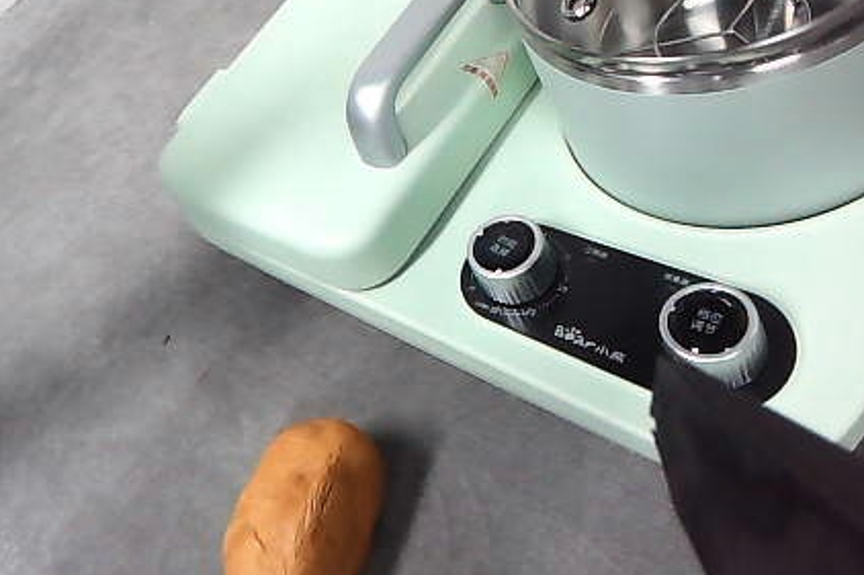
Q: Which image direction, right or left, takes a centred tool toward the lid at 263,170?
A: Left.
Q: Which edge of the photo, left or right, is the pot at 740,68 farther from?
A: Left.
